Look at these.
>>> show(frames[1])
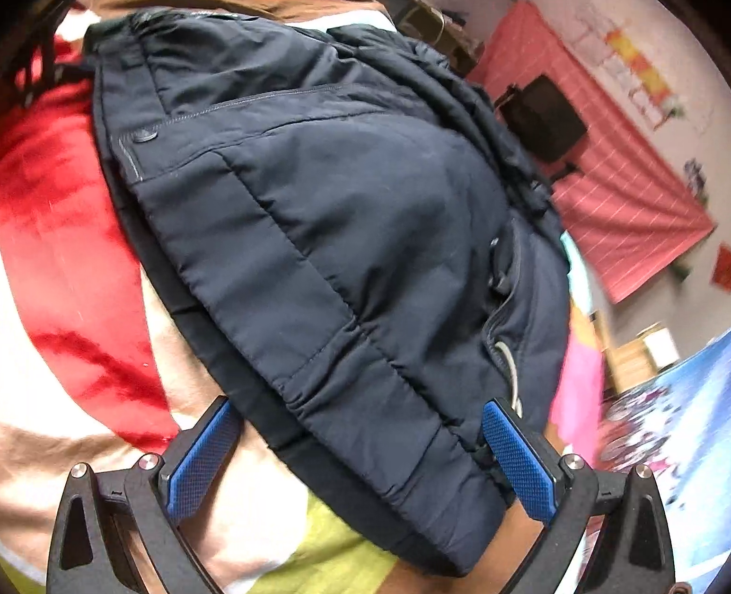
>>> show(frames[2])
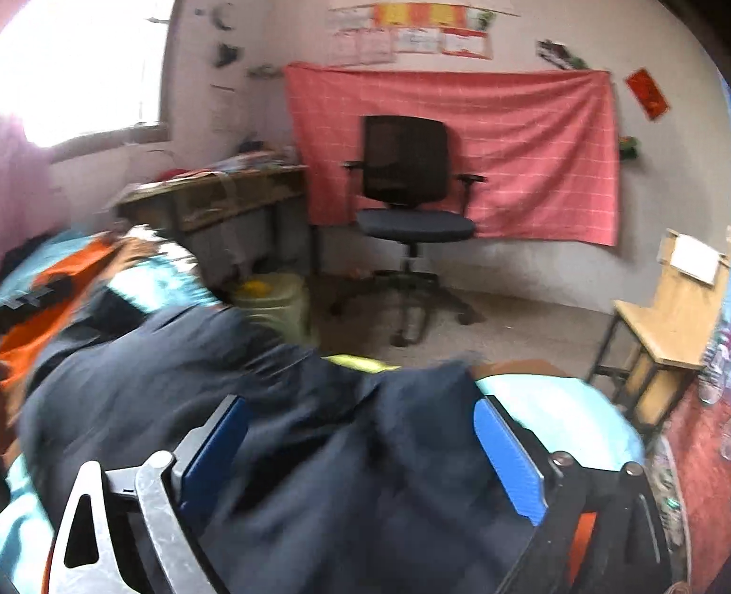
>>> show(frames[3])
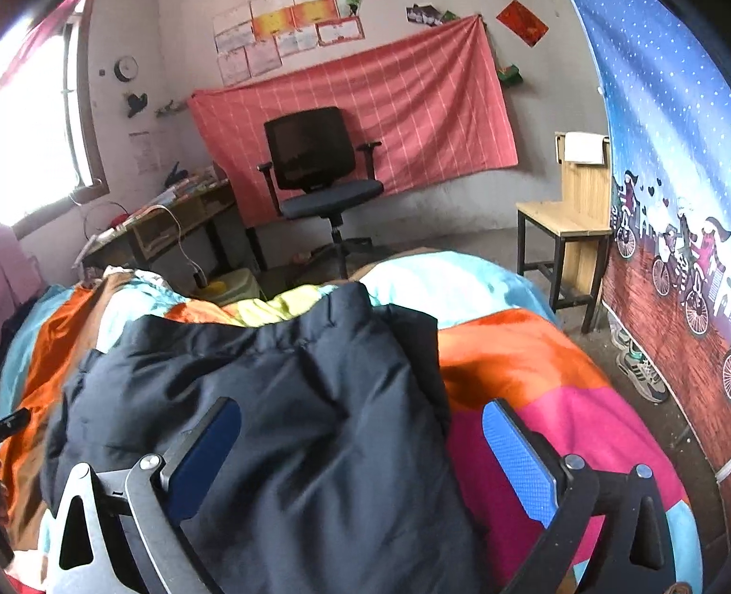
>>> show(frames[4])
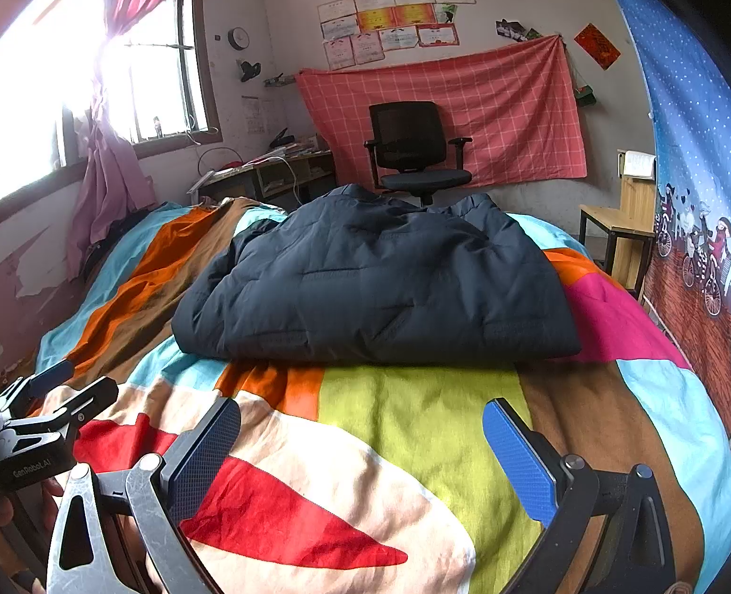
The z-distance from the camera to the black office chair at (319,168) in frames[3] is 146.6 cm.
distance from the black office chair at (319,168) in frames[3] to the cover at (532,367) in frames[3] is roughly 149.6 cm
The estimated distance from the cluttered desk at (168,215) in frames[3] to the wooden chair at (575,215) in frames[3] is 152.9 cm.
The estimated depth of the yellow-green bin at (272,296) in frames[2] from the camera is 87.6 cm.
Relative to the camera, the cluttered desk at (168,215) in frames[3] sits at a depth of 95.6 cm.
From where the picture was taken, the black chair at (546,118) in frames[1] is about 116.2 cm away.
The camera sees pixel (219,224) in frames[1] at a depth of 8.9 cm.
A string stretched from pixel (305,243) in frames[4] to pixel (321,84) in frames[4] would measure 185.9 cm.
